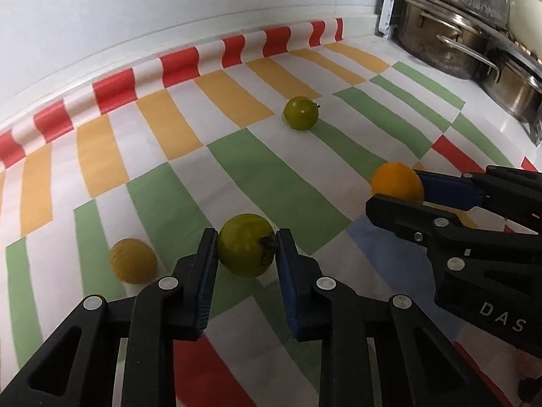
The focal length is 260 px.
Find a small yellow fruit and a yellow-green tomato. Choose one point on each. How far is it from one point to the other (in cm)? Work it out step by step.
Small yellow fruit: at (132, 260), depth ≈ 11.7 cm
Yellow-green tomato: at (245, 252), depth ≈ 10.5 cm
Offset in the image plane ≈ 6.0 cm
Depth offset = 11.7 − 10.5 = 1.2 cm
Distance = √(offset in the image plane² + depth offset²) = √(6.0² + 1.2²) = 6.1 cm
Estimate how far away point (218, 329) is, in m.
0.112
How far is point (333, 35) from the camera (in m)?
0.356
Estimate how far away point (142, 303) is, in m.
0.066
